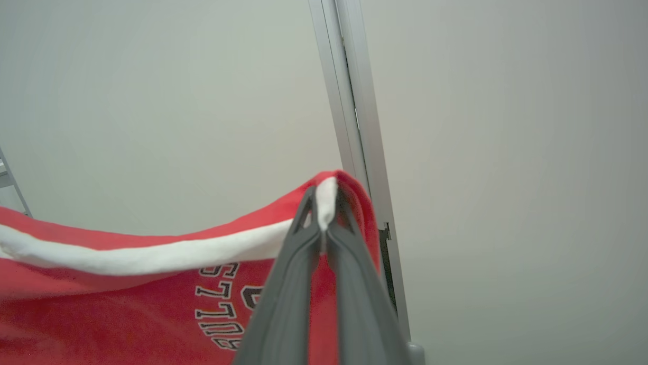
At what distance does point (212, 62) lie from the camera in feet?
1.463

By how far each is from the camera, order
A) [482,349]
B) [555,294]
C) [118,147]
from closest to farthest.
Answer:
[555,294] → [482,349] → [118,147]

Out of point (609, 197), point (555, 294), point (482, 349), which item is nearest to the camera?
point (609, 197)

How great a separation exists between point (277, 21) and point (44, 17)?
1.831ft

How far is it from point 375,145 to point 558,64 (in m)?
0.260

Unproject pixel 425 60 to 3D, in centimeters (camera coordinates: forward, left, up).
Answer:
(35.7, -14.3, 17.2)

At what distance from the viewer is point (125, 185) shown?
0.597 m

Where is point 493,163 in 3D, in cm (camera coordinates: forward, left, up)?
(37.5, -25.2, 2.9)

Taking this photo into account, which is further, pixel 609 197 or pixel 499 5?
pixel 609 197

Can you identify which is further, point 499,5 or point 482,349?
point 482,349

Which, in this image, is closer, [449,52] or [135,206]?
[449,52]

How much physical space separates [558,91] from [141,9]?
26.87 inches

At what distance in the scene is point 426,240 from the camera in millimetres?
444

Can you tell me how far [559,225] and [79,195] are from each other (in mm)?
1033

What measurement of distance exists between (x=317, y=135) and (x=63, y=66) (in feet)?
1.960

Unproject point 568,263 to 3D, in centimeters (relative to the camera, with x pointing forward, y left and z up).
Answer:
(39.0, -38.9, -12.9)

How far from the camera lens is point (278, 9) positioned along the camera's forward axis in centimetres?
39.0

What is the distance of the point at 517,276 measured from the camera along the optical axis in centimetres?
42.0

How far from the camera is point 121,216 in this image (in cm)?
63.6

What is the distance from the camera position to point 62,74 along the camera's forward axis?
1.805 feet

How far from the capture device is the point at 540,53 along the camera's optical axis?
318 millimetres

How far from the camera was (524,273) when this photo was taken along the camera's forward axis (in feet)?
1.360

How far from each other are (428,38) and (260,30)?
0.839ft
